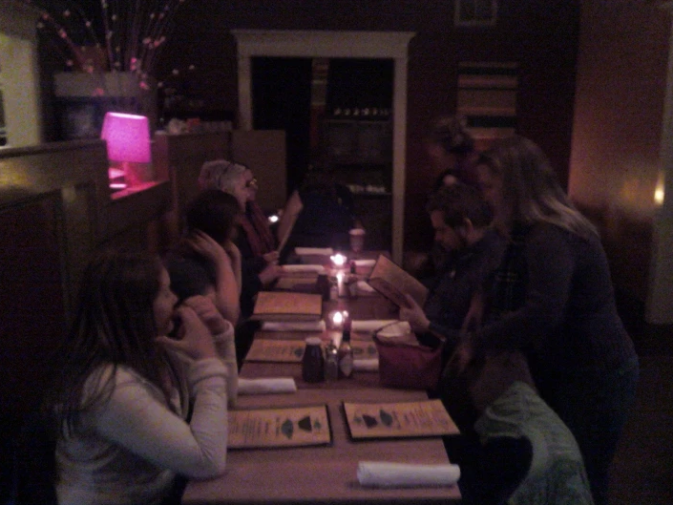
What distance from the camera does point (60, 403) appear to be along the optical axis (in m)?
1.34

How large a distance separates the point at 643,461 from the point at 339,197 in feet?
9.94

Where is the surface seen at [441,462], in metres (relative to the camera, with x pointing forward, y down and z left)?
(1.55, 0.50, -0.25)

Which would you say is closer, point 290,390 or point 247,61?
point 290,390

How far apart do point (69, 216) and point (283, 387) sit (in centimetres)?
103

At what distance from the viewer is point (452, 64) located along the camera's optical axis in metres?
6.55

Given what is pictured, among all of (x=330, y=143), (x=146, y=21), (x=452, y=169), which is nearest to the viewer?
(x=452, y=169)

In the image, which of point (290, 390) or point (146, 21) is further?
point (146, 21)

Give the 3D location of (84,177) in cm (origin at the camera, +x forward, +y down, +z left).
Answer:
(250, -29, 96)

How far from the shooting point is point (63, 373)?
1.40m

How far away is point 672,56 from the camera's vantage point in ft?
15.3

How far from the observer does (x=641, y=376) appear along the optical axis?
3.94 m

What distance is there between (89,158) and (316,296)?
1.10 meters

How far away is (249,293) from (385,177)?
4131 mm

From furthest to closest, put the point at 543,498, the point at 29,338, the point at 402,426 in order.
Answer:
the point at 29,338 → the point at 402,426 → the point at 543,498

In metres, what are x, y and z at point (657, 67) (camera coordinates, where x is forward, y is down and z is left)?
(4.94, -1.40, -2.43)

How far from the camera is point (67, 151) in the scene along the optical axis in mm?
2325

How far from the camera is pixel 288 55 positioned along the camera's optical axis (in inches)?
258

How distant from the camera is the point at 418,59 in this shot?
6.55 metres

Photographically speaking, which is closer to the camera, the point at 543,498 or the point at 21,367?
the point at 543,498

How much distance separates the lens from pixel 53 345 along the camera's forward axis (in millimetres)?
2218

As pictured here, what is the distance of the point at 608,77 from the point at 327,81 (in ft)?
9.17

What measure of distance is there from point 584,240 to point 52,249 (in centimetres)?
169
